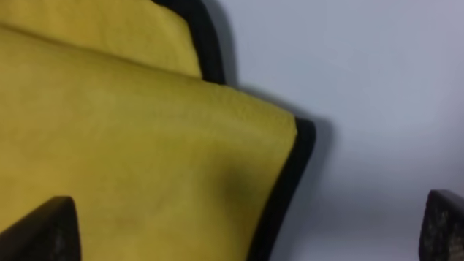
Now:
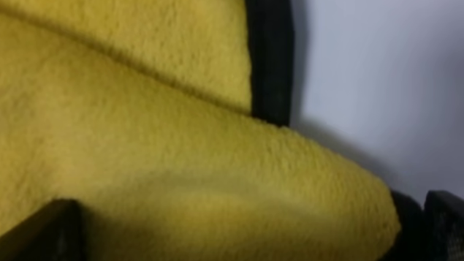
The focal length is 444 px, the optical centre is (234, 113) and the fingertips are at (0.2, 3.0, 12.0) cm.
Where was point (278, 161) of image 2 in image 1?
[220, 100]
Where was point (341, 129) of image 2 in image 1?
[270, 89]
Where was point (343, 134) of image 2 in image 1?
[272, 92]
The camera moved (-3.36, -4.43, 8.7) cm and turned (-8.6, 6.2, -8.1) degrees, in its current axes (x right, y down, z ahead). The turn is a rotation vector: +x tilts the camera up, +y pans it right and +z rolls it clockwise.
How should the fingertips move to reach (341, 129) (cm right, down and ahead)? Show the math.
Same point in image 1: (270, 89)
Lens distortion: small
Without the rotation = (270, 89) rotated by (8.6, -6.2, 8.1) degrees = (230, 23)
Parallax in x = 230 - 341 = -111 px
Pixels from centre = 230 - 234 = -4 px
Depth = (focal length * move right - pixels from centre * move ahead) / parallax = (444 * (-3.36) - (-4) * 8.7) / (-111) = (-1491.84 - (-34.8)) / (-111) = -1457.04 / (-111) = 13.1 cm
Right of the camera = (x - centre x) * depth / focal length = (341 - 234) * 13.1 / 444 = 3.2 cm
Down from the camera = (y - centre y) * depth / focal length = (129 - 113) * 13.1 / 444 = 0.5 cm
Offset = (right, down, depth) - fingertips = (3.2, 0.5, 13.1) - (0.2, 3.0, 12.0) = (3.0, -2.5, 1.1) cm
Between the fingers? no
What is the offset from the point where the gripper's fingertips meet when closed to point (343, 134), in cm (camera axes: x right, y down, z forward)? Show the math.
Same point in image 1: (272, 92)
Lens distortion: small
Without the rotation = (272, 92) rotated by (8.6, -6.2, 8.1) degrees = (232, 27)
Parallax in x = 232 - 343 = -111 px
Pixels from centre = 232 - 234 = -2 px
Depth = (focal length * move right - pixels from centre * move ahead) / parallax = (444 * (-3.36) - (-2) * 8.7) / (-111) = (-1491.84 - (-17.4)) / (-111) = -1474.44 / (-111) = 13.3 cm
Right of the camera = (x - centre x) * depth / focal length = (343 - 234) * 13.3 / 444 = 3.3 cm
Down from the camera = (y - centre y) * depth / focal length = (134 - 113) * 13.3 / 444 = 0.6 cm
Offset = (right, down, depth) - fingertips = (3.3, 0.6, 13.3) - (0.2, 3.0, 12.0) = (3.1, -2.4, 1.3) cm
Between the fingers? no
